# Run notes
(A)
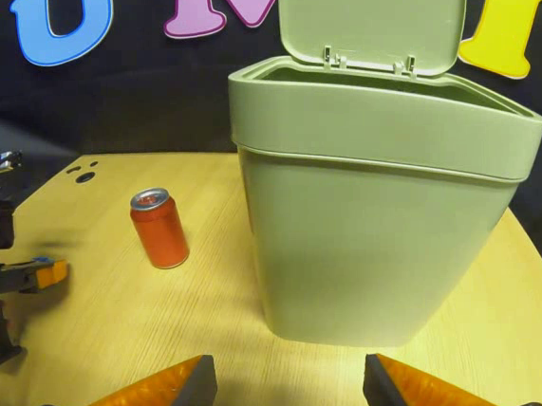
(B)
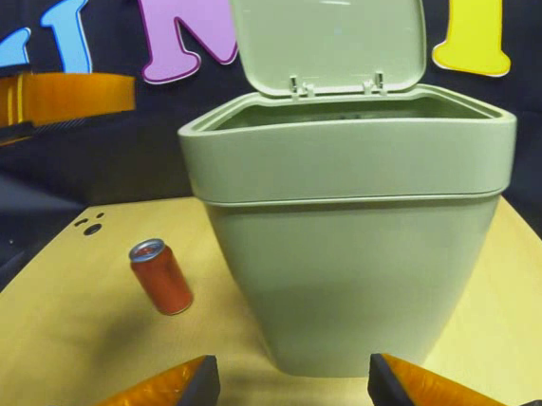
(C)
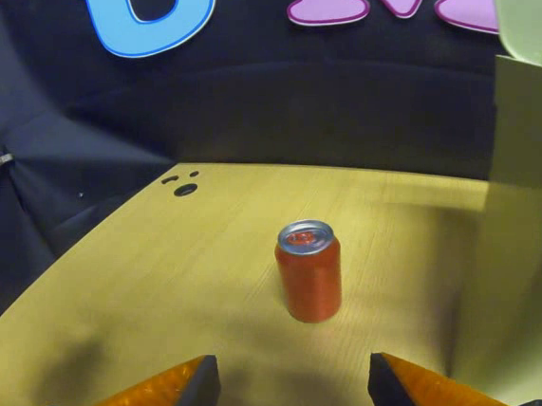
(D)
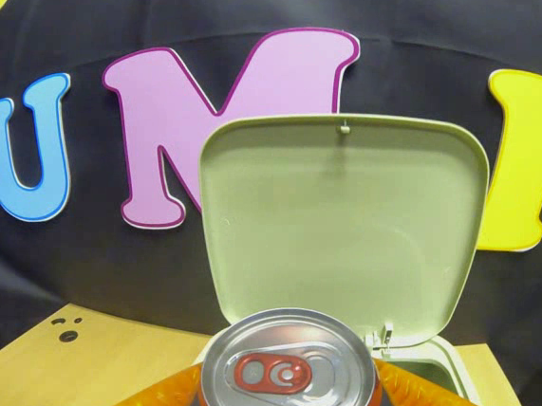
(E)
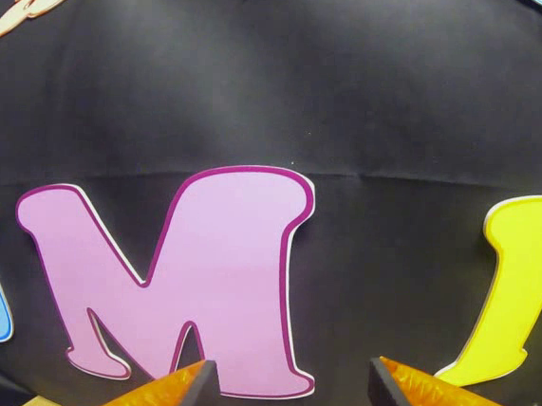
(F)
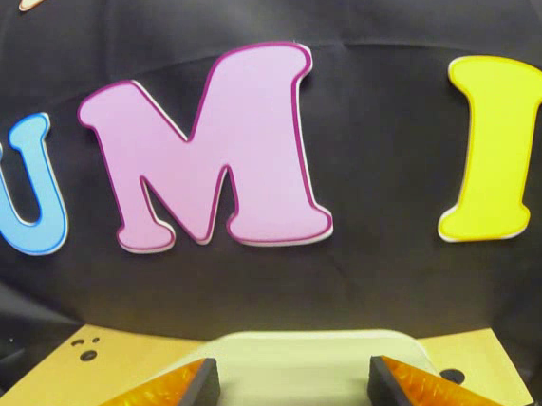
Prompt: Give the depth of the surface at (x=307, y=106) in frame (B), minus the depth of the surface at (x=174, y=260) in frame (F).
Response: -18.0 cm.

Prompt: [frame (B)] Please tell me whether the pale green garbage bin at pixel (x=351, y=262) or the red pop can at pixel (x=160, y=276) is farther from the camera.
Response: The red pop can.

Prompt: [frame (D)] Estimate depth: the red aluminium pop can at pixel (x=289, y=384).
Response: 6.9 cm.

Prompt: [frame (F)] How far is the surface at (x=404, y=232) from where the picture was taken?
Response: 38.9 cm.

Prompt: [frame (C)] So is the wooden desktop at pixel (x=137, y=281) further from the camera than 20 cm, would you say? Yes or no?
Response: Yes.

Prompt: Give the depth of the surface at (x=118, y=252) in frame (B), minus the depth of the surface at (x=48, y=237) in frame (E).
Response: 31.0 cm.

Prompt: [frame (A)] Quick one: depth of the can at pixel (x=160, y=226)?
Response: 37.6 cm.

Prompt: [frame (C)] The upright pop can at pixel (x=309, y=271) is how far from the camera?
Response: 26.7 cm.

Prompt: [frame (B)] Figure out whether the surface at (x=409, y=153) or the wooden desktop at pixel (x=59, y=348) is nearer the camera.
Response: The surface at (x=409, y=153).

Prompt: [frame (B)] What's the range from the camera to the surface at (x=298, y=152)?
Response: 13.8 cm.

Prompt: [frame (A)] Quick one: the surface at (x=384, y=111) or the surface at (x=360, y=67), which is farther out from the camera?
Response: The surface at (x=360, y=67).

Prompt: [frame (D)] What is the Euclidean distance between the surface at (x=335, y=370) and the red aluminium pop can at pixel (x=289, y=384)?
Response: 1.4 cm.

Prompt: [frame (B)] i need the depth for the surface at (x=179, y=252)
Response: 55.0 cm.

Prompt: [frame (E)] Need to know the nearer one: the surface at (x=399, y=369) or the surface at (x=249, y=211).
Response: The surface at (x=399, y=369).

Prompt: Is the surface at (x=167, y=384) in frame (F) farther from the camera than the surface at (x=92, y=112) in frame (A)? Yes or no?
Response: No.

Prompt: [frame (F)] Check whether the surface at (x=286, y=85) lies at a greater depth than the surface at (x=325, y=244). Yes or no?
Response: No.

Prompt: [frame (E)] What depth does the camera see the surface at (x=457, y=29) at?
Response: 21.1 cm.

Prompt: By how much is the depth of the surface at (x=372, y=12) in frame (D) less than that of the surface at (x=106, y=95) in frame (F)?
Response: 9.2 cm.

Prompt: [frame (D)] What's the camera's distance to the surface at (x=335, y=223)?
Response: 19.3 cm.

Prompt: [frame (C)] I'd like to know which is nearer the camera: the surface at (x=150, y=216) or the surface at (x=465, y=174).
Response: The surface at (x=465, y=174).

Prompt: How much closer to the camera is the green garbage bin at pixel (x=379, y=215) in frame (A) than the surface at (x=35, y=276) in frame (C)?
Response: 49.5 cm.

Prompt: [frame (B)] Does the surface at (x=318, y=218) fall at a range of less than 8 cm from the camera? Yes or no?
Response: No.

